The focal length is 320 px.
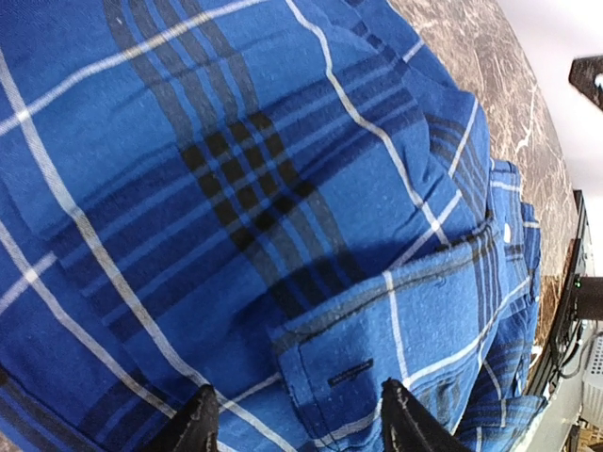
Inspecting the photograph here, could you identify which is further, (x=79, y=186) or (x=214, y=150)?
(x=214, y=150)

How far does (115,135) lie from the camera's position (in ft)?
0.256

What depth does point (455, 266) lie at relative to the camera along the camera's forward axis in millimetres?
115

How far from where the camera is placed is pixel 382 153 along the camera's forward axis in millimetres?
117

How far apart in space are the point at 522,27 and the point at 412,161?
1.364 feet

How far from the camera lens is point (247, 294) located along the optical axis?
0.323ft

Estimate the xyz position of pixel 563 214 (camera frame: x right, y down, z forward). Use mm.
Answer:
(369, -18, 333)

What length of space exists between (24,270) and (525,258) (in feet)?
0.993

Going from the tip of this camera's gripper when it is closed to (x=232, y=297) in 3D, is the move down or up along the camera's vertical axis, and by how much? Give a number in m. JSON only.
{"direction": "up", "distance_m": 0.033}

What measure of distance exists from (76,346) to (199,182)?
6.5cm

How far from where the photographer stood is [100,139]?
7.6cm

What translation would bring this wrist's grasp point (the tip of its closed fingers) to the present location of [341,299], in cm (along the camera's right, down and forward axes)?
(1.2, -3.2, 0.5)

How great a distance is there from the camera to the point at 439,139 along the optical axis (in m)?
0.136

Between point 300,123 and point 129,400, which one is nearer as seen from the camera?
point 129,400

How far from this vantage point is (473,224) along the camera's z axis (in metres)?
0.134

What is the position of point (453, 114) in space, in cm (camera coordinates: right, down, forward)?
(8.1, -5.7, 14.3)

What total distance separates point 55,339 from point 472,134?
195 mm

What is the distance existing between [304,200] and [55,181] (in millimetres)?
77

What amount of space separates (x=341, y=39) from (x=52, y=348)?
0.156m

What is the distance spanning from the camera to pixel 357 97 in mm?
125

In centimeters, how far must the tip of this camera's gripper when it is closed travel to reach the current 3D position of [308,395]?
0.3

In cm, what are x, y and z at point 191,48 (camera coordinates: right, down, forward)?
(-3.3, -5.8, 9.0)

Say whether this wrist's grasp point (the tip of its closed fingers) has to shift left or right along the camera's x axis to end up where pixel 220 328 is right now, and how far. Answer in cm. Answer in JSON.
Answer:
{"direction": "left", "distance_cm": 2.5}

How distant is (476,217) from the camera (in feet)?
0.456
